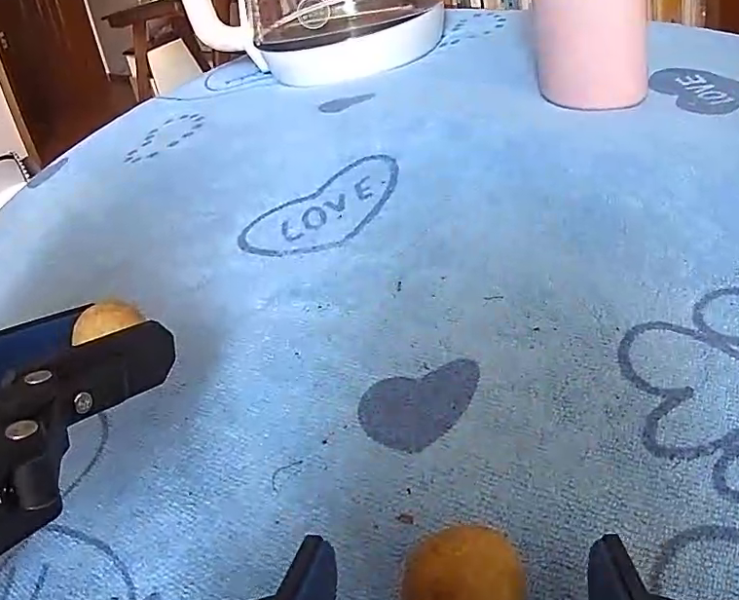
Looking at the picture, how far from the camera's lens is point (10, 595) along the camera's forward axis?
146 millimetres

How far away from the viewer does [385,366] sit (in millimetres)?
188

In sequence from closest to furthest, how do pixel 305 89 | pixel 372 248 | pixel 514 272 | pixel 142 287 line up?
pixel 514 272 → pixel 372 248 → pixel 142 287 → pixel 305 89

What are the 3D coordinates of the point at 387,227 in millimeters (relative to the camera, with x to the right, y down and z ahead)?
(7, -30, 248)

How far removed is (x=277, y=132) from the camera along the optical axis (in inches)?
14.04

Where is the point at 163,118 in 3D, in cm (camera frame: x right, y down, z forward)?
(-16.2, -14.4, 43.4)

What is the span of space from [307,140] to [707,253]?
22.5 cm

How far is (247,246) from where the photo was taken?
0.263 meters

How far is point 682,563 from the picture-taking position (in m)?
0.114

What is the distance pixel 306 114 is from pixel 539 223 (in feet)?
0.652

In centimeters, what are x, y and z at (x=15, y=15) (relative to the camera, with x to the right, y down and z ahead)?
(-292.9, -241.4, 385.8)

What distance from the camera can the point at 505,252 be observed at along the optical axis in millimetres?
218

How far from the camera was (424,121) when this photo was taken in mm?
325

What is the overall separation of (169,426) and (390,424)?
7.6 cm

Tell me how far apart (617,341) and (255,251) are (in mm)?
155

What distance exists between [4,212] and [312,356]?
0.333 meters

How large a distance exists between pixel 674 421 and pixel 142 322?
0.151 meters

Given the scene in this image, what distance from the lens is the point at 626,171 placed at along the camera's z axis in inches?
9.68

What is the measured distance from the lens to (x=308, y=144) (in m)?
0.332

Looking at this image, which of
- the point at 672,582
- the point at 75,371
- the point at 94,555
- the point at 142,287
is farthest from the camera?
the point at 142,287

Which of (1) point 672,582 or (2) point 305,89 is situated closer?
(1) point 672,582

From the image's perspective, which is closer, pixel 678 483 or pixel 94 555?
pixel 678 483

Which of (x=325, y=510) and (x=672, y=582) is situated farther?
(x=325, y=510)
